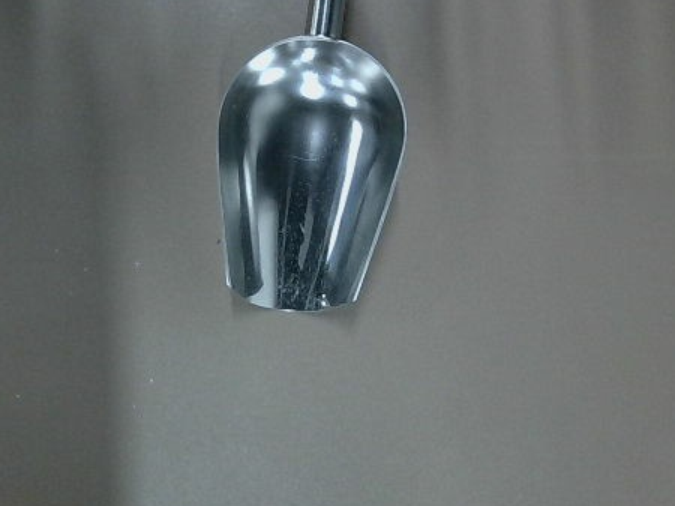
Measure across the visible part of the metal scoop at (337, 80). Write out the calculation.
Physical size ≈ 7.9 cm
Edge pixels: (237, 74), (393, 84)
Size in pixels = √((393 - 237)² + (84 - 74)²) = 156 px
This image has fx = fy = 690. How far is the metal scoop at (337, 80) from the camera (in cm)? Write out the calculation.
Depth = focal length × physical size / size in pixels = 690 × 7.9 / 156 = 34.9 cm
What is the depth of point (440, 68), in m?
0.402
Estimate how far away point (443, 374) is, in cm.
39.2
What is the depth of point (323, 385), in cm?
38.5
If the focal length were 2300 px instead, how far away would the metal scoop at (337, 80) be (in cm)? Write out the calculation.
Depth = focal length × physical size / size in pixels = 2300 × 7.9 / 156 = 116.5 cm
